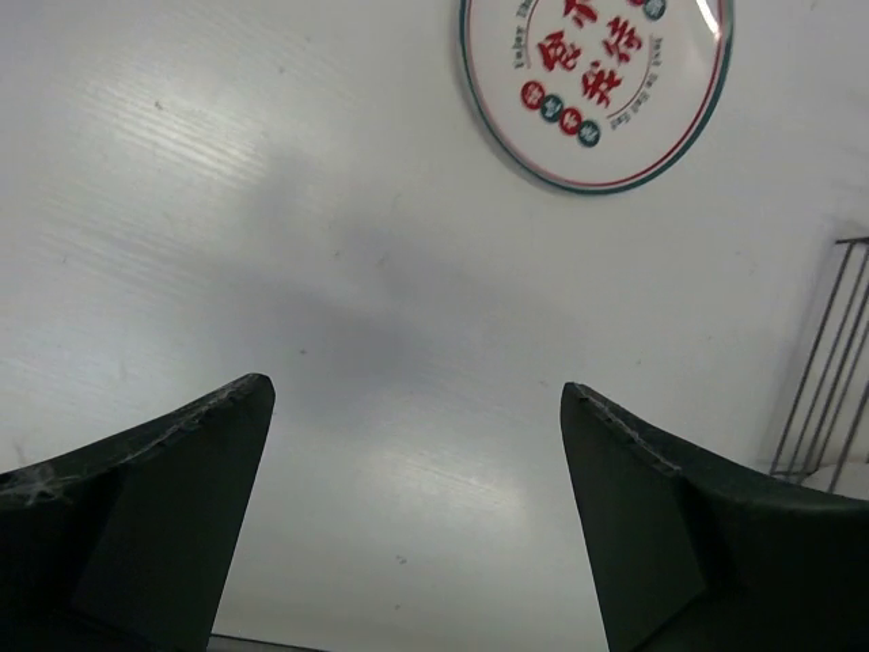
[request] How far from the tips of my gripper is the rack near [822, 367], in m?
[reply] 0.443m
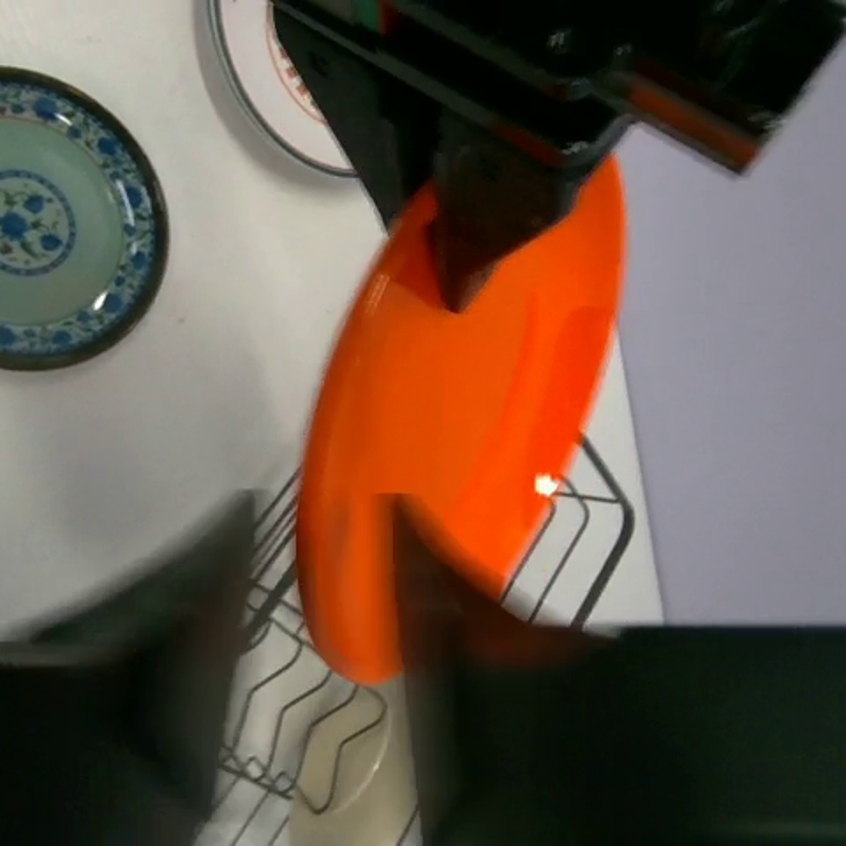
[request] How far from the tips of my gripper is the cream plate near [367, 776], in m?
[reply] 0.347m
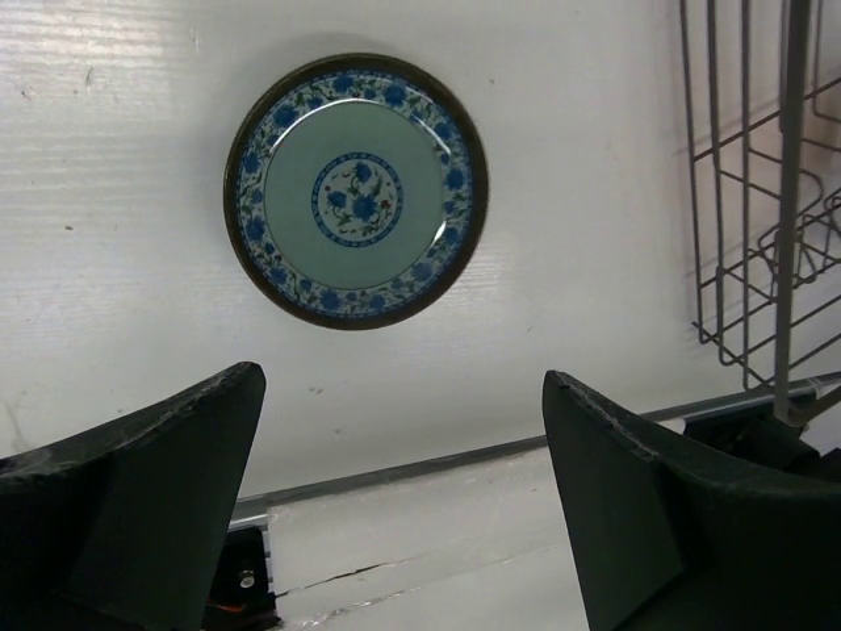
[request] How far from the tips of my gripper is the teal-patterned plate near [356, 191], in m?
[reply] 0.174m
